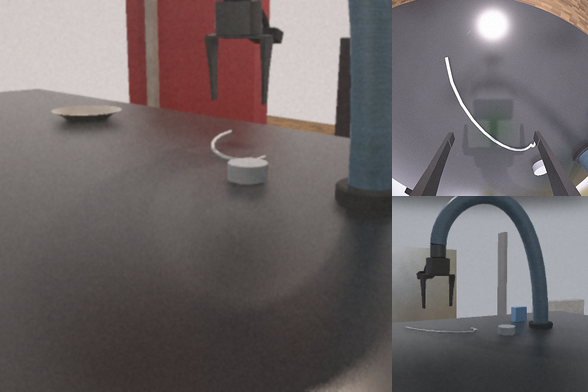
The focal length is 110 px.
- From the camera, how far is the cylinder at 539,168? (in millimetres)
- 236mm
- how far is point 496,142 from the cylinder at 539,168 in real life
(in millimetres)
- 160mm
- Report the depth value at point 409,108. (in millimetres)
- 208mm
- Find the distance between point 496,142 and the camera. (in millimetres)
- 223mm
- How far apart, point to point, are point 573,89 and point 525,104? (in millimetres)
- 119mm
- What's the distance between point 557,115 and point 407,79? (in millimetres)
- 340mm
